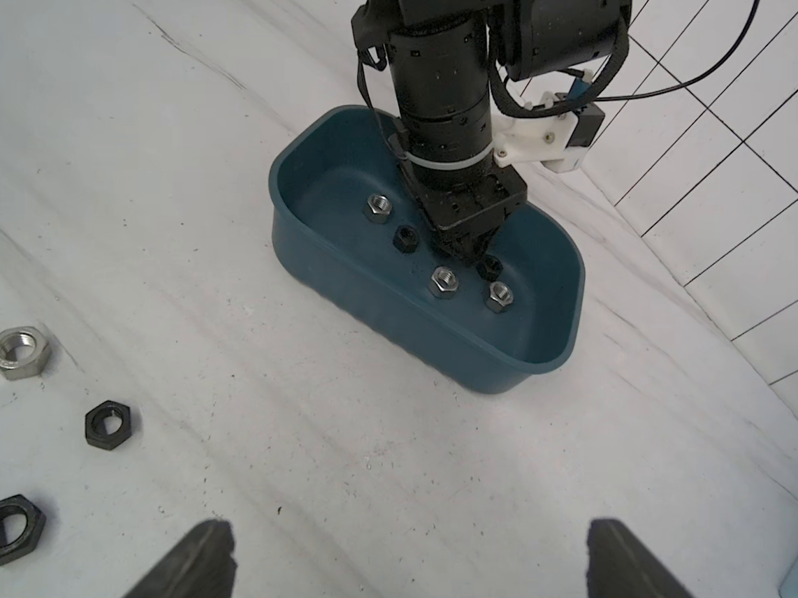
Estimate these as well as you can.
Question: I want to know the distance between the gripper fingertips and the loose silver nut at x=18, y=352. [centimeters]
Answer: around 27.6 cm

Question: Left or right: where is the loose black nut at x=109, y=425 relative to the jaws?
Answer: left

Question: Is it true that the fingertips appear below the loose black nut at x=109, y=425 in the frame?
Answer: yes

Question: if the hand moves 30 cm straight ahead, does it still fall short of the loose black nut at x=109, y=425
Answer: no

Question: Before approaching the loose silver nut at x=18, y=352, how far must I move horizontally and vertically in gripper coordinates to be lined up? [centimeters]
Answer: left by 22.1 cm and down by 6.4 cm

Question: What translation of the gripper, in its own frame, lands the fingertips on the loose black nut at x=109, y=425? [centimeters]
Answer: left by 16.8 cm, down by 9.6 cm and forward by 13.4 cm

